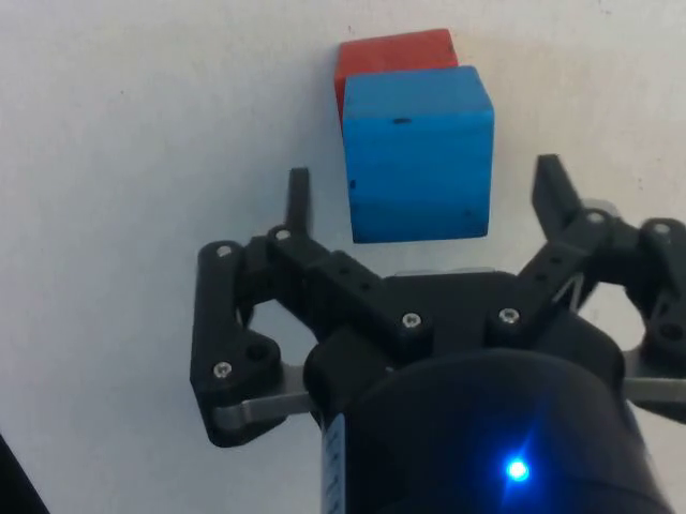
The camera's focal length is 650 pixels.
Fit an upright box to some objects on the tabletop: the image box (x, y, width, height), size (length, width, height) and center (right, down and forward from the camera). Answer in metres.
blue cube: [343, 66, 151, 177], [0.048, 0.048, 0.104], [0.029, -0.055, 0.267] m

